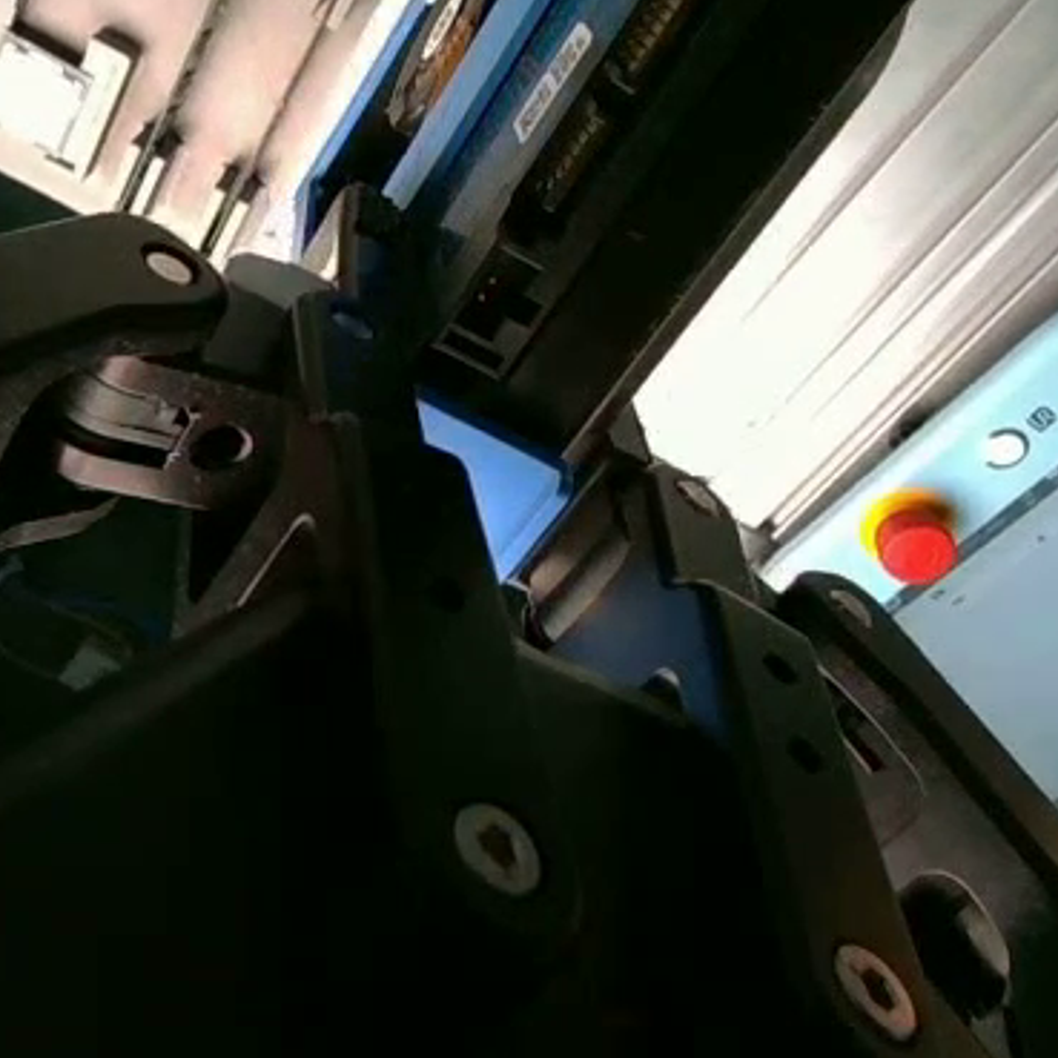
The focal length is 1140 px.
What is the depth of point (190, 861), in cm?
6.4
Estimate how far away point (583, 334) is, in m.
0.129
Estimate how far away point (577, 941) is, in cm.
6.4
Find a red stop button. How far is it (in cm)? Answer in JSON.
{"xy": [918, 549], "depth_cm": 44.8}
